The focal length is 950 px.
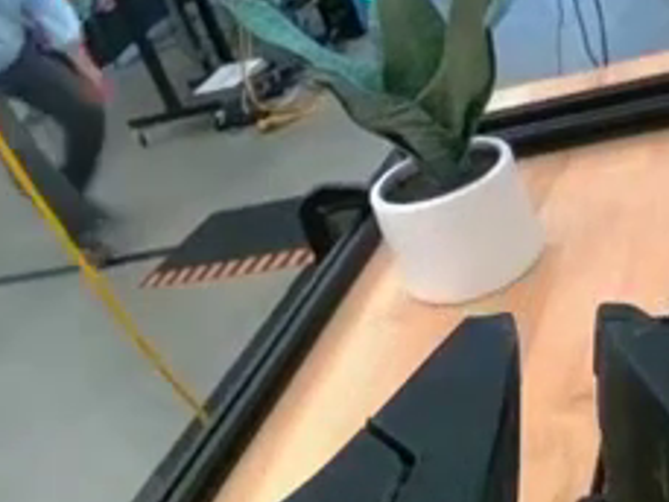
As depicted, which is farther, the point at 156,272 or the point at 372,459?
the point at 156,272

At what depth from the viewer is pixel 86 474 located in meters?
2.32

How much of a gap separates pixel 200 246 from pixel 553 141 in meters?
2.65

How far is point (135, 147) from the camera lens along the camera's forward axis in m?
4.86

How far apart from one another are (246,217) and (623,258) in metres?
2.89

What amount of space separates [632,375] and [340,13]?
16.283 feet

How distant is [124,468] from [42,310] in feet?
4.02

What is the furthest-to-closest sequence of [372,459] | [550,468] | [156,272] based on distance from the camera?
[156,272] → [550,468] → [372,459]

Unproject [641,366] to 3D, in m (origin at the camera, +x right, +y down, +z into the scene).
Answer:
(0.029, 0.011, 0.086)

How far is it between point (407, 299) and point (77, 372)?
2.35 m

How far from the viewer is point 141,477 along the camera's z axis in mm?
2216

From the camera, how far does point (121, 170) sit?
4617mm

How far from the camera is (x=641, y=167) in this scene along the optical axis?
65.7 centimetres

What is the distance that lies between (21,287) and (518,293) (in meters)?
3.31

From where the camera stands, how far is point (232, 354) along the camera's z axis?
2550 millimetres

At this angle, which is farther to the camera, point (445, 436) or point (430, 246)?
point (430, 246)

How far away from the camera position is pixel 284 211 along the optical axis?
332.5cm

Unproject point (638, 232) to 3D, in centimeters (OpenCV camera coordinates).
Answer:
(19.4, -1.2, 58.6)

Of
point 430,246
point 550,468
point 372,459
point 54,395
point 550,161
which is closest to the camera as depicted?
point 372,459

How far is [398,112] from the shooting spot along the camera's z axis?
21.85 inches

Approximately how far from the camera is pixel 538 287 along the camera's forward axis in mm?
574

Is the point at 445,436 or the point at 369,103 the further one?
the point at 369,103

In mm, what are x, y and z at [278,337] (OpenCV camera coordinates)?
(-33, 54, 622)
